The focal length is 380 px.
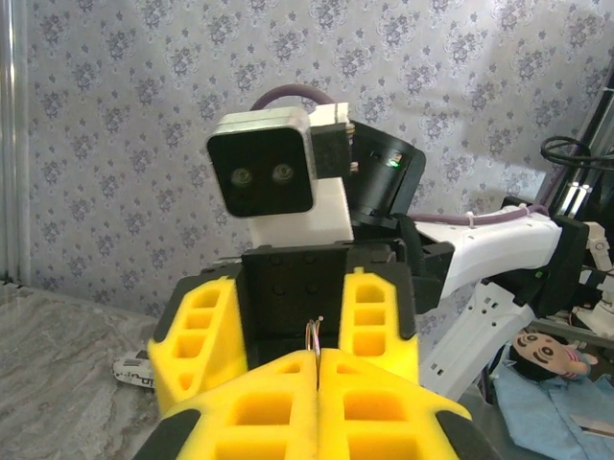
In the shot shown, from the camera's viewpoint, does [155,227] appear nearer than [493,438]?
No

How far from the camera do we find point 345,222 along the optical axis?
0.603ft

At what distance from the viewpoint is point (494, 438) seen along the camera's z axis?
0.659 m

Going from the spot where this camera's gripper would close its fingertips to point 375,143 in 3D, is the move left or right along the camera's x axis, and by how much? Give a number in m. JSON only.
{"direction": "right", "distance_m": 0.038}

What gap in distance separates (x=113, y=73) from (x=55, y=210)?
1.015ft

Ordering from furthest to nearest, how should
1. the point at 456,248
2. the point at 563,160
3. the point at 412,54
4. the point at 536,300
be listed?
the point at 412,54, the point at 563,160, the point at 536,300, the point at 456,248

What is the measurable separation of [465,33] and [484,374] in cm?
65.7

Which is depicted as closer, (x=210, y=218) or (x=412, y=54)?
(x=412, y=54)

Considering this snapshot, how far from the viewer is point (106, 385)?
1.875 ft

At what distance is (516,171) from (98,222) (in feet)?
2.695

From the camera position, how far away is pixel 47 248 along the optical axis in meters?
0.793

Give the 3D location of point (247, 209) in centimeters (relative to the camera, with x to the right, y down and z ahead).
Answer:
(-2.9, -1.0, 17.3)

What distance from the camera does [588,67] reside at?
2.035 ft

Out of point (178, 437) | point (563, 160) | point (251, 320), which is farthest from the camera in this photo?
point (563, 160)

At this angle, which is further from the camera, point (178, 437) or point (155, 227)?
point (155, 227)

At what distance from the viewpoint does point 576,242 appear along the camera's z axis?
0.396m

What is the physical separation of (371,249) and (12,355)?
26.41 inches

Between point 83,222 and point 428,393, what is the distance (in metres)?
0.857

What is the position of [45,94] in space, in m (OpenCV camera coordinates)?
(-0.494, -0.253, 0.690)

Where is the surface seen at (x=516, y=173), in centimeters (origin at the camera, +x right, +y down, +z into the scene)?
(37.5, -10.4, 68.3)

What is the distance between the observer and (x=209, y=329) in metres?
0.135

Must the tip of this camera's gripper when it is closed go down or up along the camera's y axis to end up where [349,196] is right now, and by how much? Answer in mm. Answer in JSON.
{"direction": "up", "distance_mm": 56}

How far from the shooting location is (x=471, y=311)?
1.517ft

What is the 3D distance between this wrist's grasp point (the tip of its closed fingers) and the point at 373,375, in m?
0.021

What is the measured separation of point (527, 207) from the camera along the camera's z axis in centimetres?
40.1

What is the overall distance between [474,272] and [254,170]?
0.276 meters

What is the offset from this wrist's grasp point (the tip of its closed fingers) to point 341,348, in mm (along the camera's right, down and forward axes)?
(8, 2, 27)
